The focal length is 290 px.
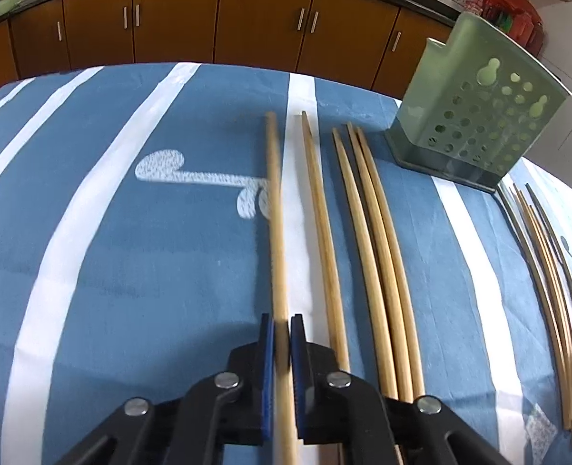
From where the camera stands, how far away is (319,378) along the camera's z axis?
0.083 metres

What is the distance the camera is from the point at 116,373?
0.327 feet

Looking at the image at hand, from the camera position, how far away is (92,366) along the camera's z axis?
0.098 m

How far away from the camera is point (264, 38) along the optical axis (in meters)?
1.070

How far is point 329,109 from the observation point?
266 millimetres

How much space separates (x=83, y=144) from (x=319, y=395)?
23.3 centimetres

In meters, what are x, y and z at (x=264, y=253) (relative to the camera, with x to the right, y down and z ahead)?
(-0.011, 0.011, 0.152)

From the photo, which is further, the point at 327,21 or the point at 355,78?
the point at 355,78

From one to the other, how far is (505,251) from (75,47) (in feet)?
5.444

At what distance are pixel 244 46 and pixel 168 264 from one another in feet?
4.199

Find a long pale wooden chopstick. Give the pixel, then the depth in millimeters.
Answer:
(278, 247), 154 millimeters

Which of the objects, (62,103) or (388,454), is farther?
(62,103)

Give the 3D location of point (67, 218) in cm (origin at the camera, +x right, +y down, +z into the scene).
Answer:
(-13.2, -1.1, 14.1)

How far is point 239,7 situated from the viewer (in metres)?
0.938

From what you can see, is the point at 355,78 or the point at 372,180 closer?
the point at 372,180

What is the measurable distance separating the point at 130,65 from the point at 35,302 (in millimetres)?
301

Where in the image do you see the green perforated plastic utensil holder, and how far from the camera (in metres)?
[478, 123], 0.188 metres

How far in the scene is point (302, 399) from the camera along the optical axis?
7.4cm

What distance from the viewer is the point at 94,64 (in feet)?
3.338
